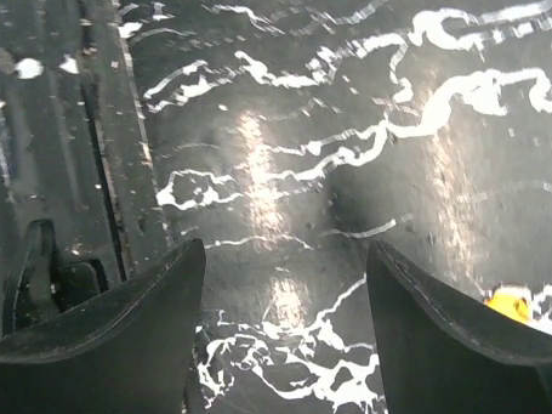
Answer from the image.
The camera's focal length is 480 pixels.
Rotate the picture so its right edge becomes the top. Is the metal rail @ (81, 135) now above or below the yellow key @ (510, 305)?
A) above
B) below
B)
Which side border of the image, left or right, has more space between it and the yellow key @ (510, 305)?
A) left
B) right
A)
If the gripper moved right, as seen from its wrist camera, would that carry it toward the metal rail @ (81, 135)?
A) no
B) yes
A)
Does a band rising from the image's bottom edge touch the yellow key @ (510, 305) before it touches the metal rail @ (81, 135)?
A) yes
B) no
A)
